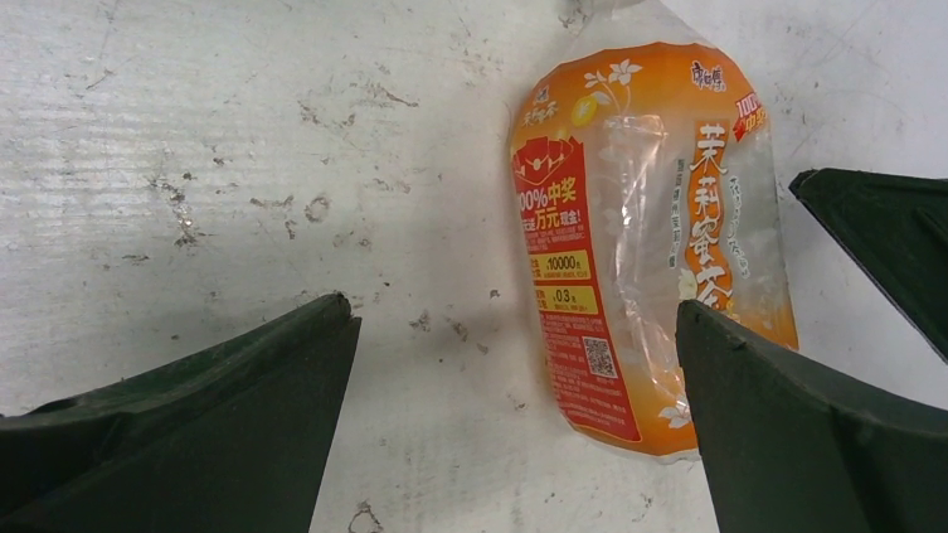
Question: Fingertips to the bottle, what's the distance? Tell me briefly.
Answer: 6.4 cm away.

